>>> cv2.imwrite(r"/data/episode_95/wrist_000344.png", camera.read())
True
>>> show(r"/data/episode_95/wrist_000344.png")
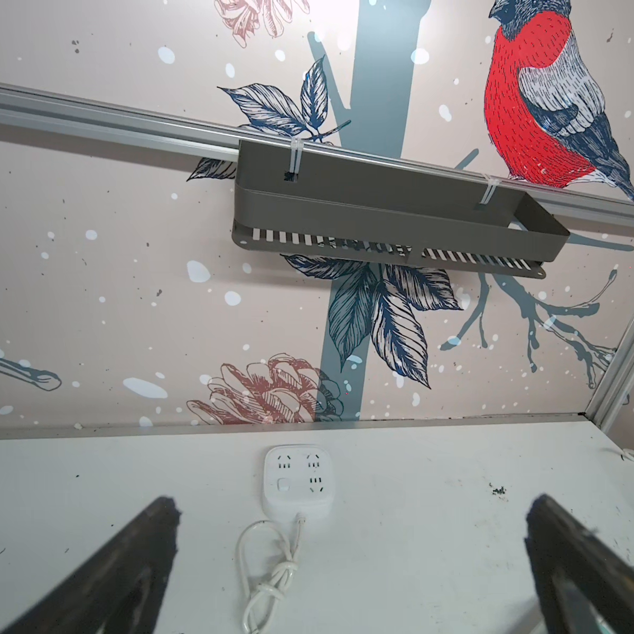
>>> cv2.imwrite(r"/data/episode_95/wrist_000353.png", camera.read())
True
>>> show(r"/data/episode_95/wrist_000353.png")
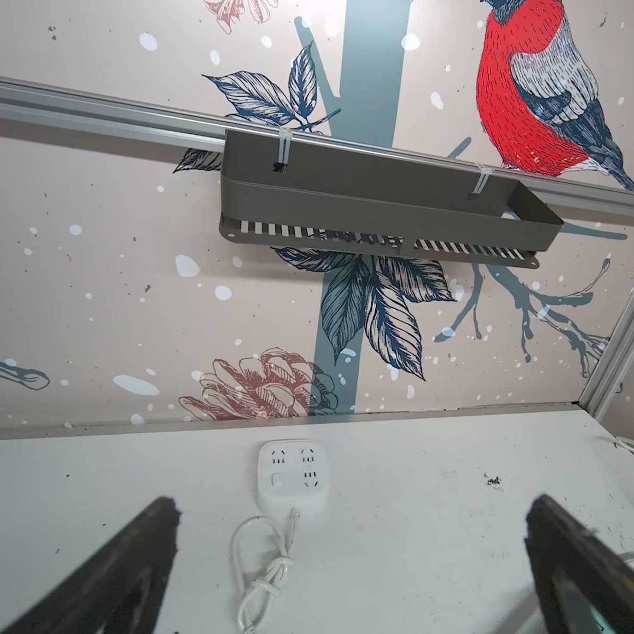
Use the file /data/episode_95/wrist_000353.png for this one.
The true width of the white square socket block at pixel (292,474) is 9.8 cm.
